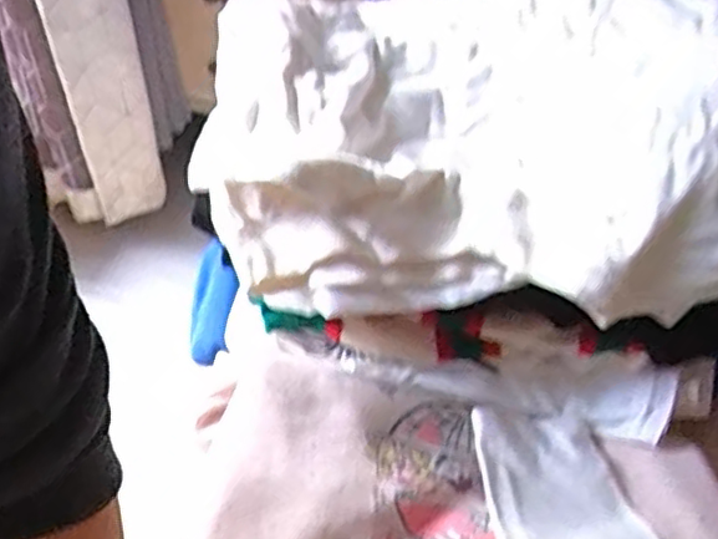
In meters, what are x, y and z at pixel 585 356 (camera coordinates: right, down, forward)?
(0.174, 0.068, 0.605)

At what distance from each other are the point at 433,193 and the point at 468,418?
170mm

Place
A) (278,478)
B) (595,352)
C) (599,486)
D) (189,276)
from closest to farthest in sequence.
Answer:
(278,478) → (599,486) → (595,352) → (189,276)

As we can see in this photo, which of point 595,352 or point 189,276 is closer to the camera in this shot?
point 595,352

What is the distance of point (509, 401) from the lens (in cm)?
60.4

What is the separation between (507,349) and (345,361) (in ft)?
0.419

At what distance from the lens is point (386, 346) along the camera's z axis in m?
0.613

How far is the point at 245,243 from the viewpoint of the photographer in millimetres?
539

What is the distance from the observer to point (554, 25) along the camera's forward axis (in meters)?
0.589

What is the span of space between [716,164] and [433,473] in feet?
0.884

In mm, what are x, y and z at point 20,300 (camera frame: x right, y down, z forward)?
(-105, 10, 239)

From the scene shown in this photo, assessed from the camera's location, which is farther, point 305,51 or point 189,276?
point 189,276

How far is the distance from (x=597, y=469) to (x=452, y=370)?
129 mm

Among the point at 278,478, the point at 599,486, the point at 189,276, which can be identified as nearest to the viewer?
the point at 278,478

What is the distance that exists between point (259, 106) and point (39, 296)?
12.58 inches

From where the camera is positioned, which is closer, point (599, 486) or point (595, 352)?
point (599, 486)

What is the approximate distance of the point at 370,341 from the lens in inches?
23.67

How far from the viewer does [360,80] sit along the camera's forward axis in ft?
1.846

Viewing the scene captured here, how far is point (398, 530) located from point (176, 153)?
1159mm

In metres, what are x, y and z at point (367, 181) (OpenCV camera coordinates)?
(0.005, -0.056, 0.507)

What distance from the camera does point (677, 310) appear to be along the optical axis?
516 millimetres

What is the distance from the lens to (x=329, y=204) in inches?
19.56

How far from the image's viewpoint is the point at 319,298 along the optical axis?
0.531 metres
